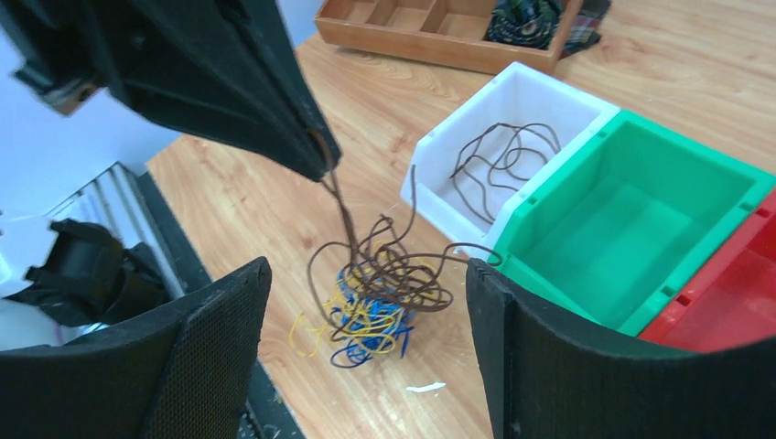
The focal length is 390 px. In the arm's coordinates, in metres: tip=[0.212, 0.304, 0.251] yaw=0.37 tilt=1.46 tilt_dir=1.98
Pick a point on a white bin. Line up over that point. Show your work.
White bin: at (523, 98)
Going straight down, the gripper lands at: (449, 386)
Error right in the image ~ 0.110 m
Error up in the image ~ 0.274 m
Image right, in the arm's axes = (cos(yaw), sin(yaw)) = (cos(0.37), sin(0.37)) = (0.932, 0.362)
Image up, in the arm's axes = (-sin(yaw), cos(yaw)) = (-0.362, 0.932)
Move = error right * image right + error up * image up = 0.110 * (0.932, 0.362) + 0.274 * (-0.362, 0.932) = (0.003, 0.295) m
New position = tip + move = (0.212, 0.304) + (0.003, 0.295) = (0.215, 0.599) m
Distance to move = sqrt(0.003**2 + 0.295**2) = 0.295 m
Lined up already (within 0.02 m)? 0.295 >= 0.02, so no
